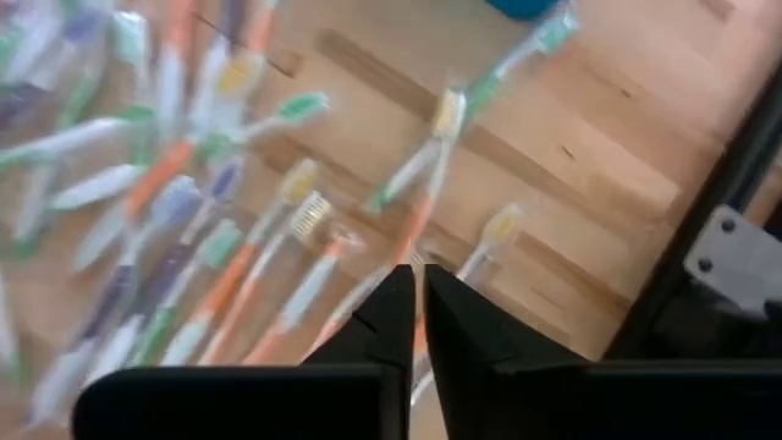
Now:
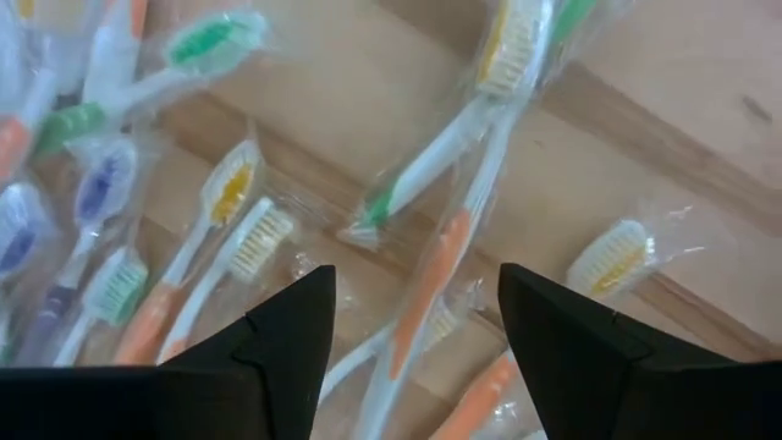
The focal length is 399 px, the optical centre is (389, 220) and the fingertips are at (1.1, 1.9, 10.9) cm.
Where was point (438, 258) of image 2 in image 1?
[412, 227]
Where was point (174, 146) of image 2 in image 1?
[261, 162]
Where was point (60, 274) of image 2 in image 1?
[184, 235]
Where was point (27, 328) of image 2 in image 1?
[155, 270]
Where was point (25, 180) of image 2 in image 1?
[184, 174]
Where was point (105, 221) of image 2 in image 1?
[221, 203]
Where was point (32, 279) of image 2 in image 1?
[168, 237]
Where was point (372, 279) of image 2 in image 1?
[374, 239]
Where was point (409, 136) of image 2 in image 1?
[395, 159]
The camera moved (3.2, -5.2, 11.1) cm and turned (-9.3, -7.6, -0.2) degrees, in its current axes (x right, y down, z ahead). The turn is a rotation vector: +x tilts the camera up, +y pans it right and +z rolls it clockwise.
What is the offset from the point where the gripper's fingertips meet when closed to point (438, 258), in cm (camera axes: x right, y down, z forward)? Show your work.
Match in image 1: (412, 227)
Lens distortion: small
Without the rotation = (412, 227) rotated by (9.3, 7.6, 0.2) degrees = (467, 161)
Parallax in y = 161 - 258 = -97 px
Pixels from centre = 161 - 220 = -59 px
Depth = (focal length × move down - pixels from centre × move ahead) / parallax = (399 × (-5.2) - (-59) × 11.1) / (-97) = (-2074.8 - (-654.9)) / (-97) = -1419.9 / (-97) = 14.6 cm
Right of the camera = (x - centre x) × depth / focal length = (438 - 389) × 14.6 / 399 = 1.8 cm
Down from the camera = (y - centre y) × depth / focal length = (258 - 220) × 14.6 / 399 = 1.4 cm
From the fingertips = (right, down, depth) - fingertips = (1.8, 1.4, 14.6) - (1.1, 1.9, 10.9) = (0.7, -0.5, 3.7) cm
If I closed now, would that point be between the fingertips? no
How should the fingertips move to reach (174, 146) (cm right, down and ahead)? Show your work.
Match in image 1: (261, 162)
Lens distortion: small
Without the rotation = (261, 162) rotated by (9.3, 7.6, 0.2) degrees = (314, 96)
Parallax in x = 314 - 174 = 140 px
Pixels from centre = 314 - 389 = -75 px
Depth = (focal length × move right - pixels from centre × move ahead) / parallax = (399 × 3.2 - (-75) × 11.1) / 140 = (1276.8 - (-832.5)) / 140 = 2109.3 / 140 = 15.1 cm
Right of the camera = (x - centre x) × depth / focal length = (174 - 389) × 15.1 / 399 = -8.1 cm
Down from the camera = (y - centre y) × depth / focal length = (146 - 220) × 15.1 / 399 = -2.8 cm
From the fingertips = (right, down, depth) - fingertips = (-8.1, -2.8, 15.1) - (1.1, 1.9, 10.9) = (-9.2, -4.7, 4.2) cm
If I closed now, would that point be between the fingertips? no
